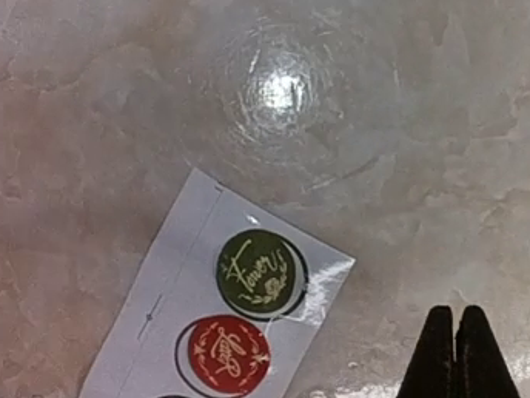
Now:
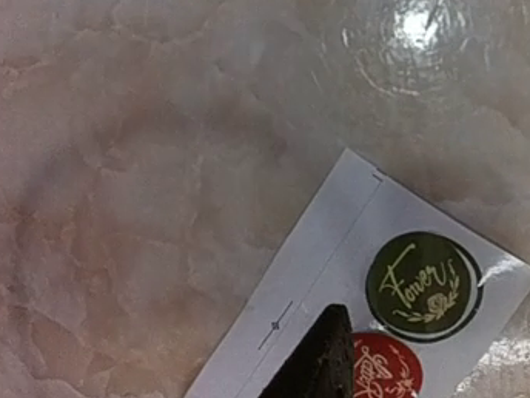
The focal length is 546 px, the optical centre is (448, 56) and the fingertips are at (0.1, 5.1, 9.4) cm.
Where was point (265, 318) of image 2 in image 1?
[141, 311]
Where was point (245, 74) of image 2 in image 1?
[114, 114]
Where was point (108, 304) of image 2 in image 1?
[13, 315]
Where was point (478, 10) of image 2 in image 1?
[289, 55]
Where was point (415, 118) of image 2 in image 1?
[245, 141]
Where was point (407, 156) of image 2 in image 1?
[240, 171]
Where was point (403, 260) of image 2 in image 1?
[243, 252]
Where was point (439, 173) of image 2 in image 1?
[266, 183]
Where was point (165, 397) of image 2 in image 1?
[66, 393]
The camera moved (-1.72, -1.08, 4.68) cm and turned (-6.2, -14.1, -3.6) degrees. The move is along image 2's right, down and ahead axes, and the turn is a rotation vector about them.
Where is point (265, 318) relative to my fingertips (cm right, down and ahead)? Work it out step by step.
Same point in image 1: (141, 311)
Lens distortion: too large to triangulate
Depth by eye ≈ 14.3 cm
Right of the camera ≈ -5.4 cm
Down from the camera ≈ 7.8 cm
Offset = (right, down, depth) - fingertips = (-5.4, 7.8, 14.3) - (0.1, 5.1, 9.4) = (-5.5, 2.7, 4.9) cm
Between the fingers? no
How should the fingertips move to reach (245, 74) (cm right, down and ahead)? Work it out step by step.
Same point in image 1: (114, 114)
Lens distortion: too large to triangulate
Depth by eye ≈ 15.2 cm
Right of the camera ≈ -5.9 cm
Down from the camera ≈ 0.5 cm
Offset = (right, down, depth) - fingertips = (-5.9, 0.5, 15.2) - (0.1, 5.1, 9.4) = (-6.0, -4.6, 5.8) cm
Between the fingers? no
